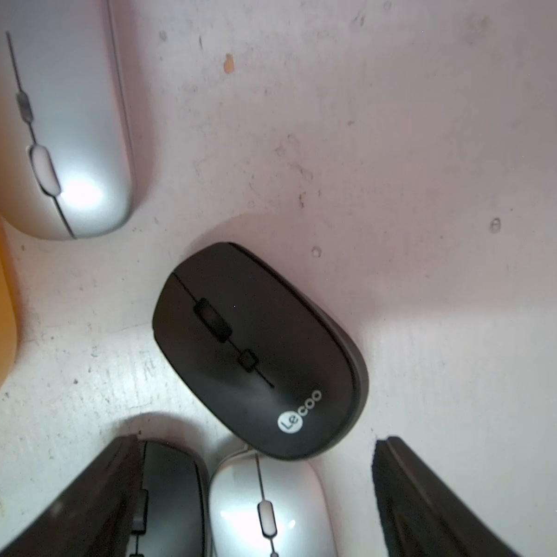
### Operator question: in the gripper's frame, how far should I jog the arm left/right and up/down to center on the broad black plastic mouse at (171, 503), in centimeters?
Left: 4.2 centimeters and down: 6.0 centimeters.

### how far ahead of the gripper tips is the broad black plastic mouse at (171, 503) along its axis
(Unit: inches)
0.8 inches.

